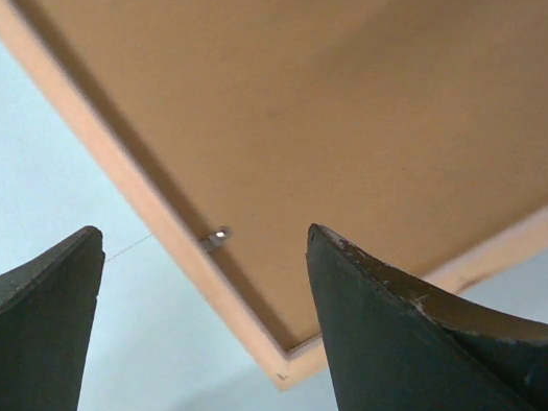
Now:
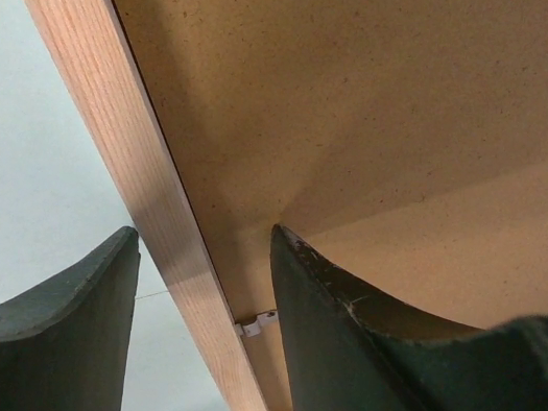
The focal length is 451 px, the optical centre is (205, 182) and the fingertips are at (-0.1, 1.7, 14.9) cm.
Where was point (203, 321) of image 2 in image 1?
[181, 250]
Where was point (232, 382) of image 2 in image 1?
[217, 290]
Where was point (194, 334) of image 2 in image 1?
[176, 260]
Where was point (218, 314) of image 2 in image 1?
[189, 240]
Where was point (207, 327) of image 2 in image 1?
[185, 253]
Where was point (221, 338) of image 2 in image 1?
[197, 259]
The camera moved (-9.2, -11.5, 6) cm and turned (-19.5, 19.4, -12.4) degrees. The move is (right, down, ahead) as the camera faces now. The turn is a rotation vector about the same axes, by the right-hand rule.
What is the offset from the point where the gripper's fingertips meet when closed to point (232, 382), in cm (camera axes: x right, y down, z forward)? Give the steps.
Same point in image 1: (217, 290)
Lens distortion: small
With the camera's turn undone = (217, 290) rotated by (19.5, -19.4, 12.4) degrees = (53, 118)
Shift in y = 118 − 382 = -264 px
Pixels from centre = 118 − 182 = -64 px
Depth = (focal length × move down − pixels from centre × move ahead) / shift = (451 × (-11.5) − (-64) × 6) / (-264) = (-5186.5 − (-384)) / (-264) = -4802.5 / (-264) = 18.2 cm
Right of the camera = (x − centre x) × depth / focal length = (232 − 205) × 18.2 / 451 = 1.1 cm
Down from the camera = (y − centre y) × depth / focal length = (382 − 182) × 18.2 / 451 = 8.1 cm
Offset = (right, down, depth) − fingertips = (1.1, 8.1, 18.2) − (-0.1, 1.7, 14.9) = (1.2, 6.4, 3.3) cm
Is that point where the fingertips would close? no
